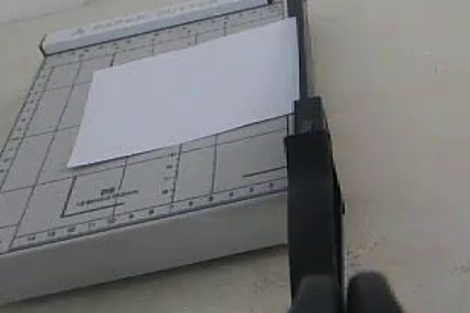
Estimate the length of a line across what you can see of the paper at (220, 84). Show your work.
Physical span ≈ 13.2 cm
Edge pixels: (81, 123), (296, 64)
Span in the image = √((296 − 81)² + (123 − 64)²) = 223 px
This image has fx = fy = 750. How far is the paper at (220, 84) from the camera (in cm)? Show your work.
Depth = focal length × physical span / span in the image = 750 × 13.2 / 223 = 44.4 cm
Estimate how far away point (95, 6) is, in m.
0.672
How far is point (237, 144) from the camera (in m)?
0.394
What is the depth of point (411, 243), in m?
0.363
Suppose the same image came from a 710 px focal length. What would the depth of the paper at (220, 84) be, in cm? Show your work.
Depth = focal length × physical span / span in the image = 710 × 13.2 / 223 = 42.0 cm
